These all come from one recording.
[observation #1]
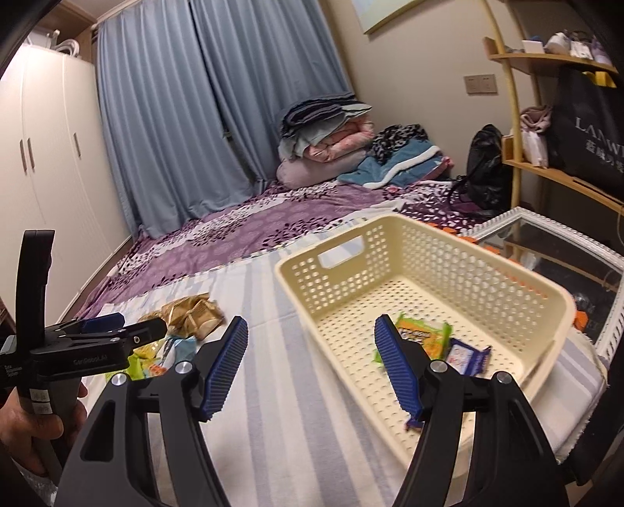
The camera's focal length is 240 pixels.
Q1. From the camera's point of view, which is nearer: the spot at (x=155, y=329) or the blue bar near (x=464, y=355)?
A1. The spot at (x=155, y=329), it seems.

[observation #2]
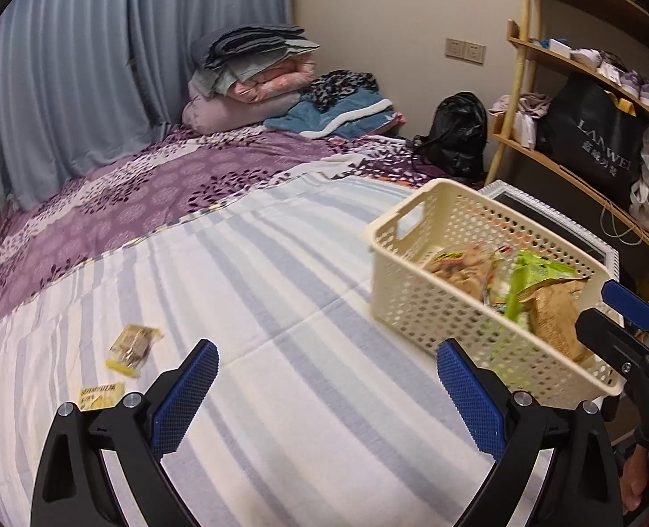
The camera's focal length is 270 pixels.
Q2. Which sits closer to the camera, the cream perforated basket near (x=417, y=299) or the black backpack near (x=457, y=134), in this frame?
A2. The cream perforated basket is the nearer one.

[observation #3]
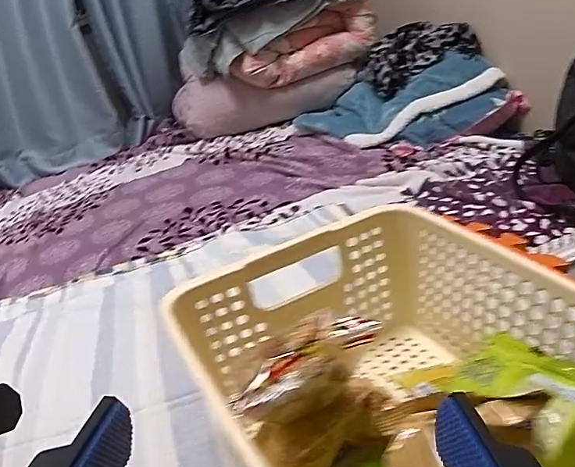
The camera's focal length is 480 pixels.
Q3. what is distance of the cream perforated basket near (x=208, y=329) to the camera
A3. 309mm.

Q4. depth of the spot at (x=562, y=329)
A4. 235mm from the camera.

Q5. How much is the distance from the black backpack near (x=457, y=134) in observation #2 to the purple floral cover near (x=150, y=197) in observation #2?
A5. Looks like 1002mm.

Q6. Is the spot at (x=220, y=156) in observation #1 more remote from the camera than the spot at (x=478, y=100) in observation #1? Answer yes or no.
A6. yes

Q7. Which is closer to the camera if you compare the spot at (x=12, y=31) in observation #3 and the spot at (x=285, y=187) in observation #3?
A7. The spot at (x=285, y=187) in observation #3 is closer to the camera.

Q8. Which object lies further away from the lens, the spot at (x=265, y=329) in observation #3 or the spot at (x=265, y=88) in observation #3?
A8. The spot at (x=265, y=88) in observation #3 lies farther out.

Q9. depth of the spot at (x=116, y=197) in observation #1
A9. It's roughly 1228mm from the lens.

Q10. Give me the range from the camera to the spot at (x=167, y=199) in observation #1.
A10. About 1393mm from the camera.

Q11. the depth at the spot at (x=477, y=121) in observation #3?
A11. Roughly 1135mm.

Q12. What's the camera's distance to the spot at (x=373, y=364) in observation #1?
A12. The depth is 250mm.

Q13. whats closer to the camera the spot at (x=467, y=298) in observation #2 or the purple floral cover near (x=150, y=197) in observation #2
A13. The spot at (x=467, y=298) in observation #2, I think.

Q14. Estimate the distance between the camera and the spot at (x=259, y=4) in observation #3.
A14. 1255mm or so.

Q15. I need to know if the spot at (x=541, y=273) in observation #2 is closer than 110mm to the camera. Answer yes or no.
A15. no

